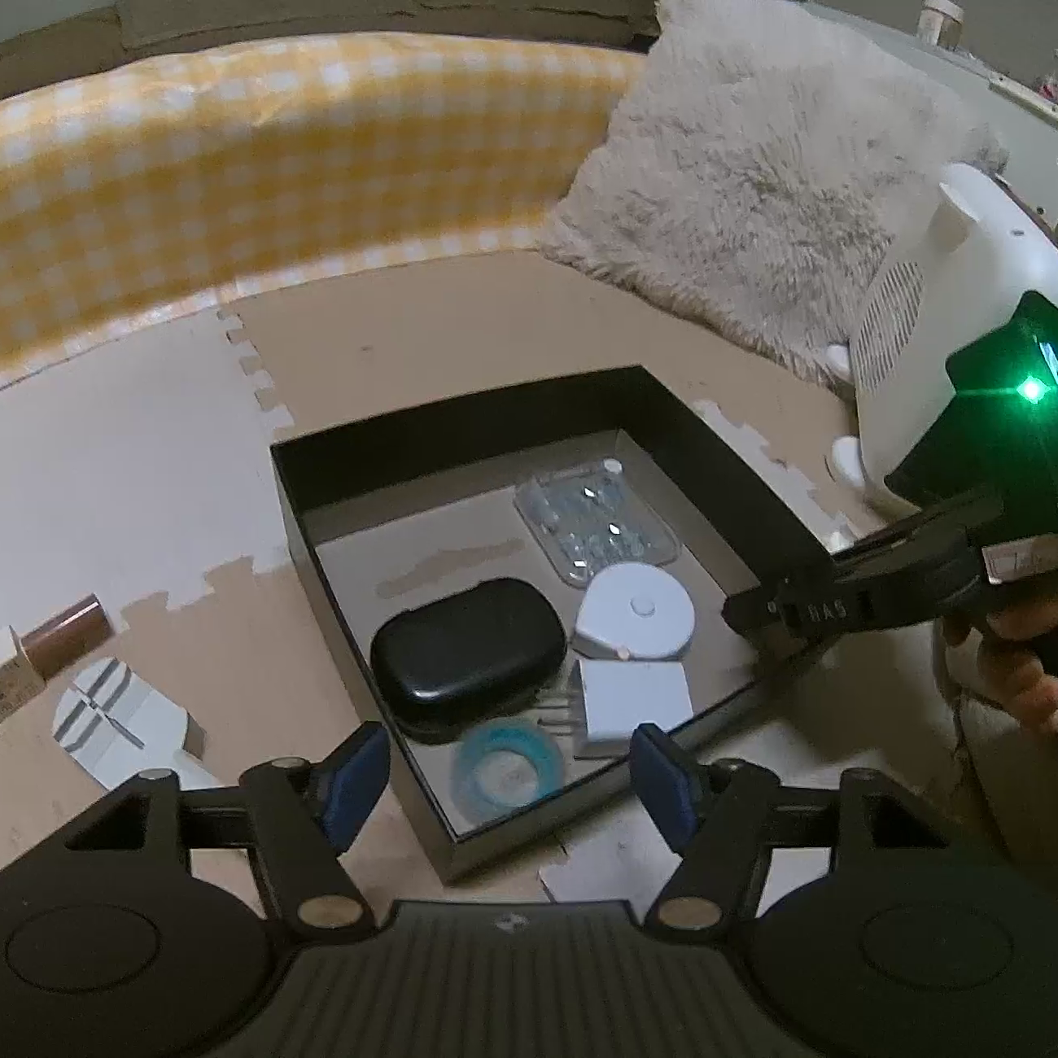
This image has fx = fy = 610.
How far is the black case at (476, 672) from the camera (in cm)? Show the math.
Real size ≈ 5.0 cm
Opposite edges: (443, 598), (495, 714)
Size in the image = √((495 - 443)² + (714 - 598)²) = 127 px
Distance from the camera = focal length · real size / size in the image = 610 · 5.0 / 127 = 24.0 cm
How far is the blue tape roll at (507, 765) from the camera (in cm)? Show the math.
Real size ≈ 4.4 cm
Opposite edges: (452, 791), (553, 741)
Size in the image = √((553 - 452)² + (791 - 741)²) = 113 px
Distance from the camera = focal length · real size / size in the image = 610 · 4.4 / 113 = 23.8 cm
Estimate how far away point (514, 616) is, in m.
0.240
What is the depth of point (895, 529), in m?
0.207
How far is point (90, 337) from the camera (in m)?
0.375
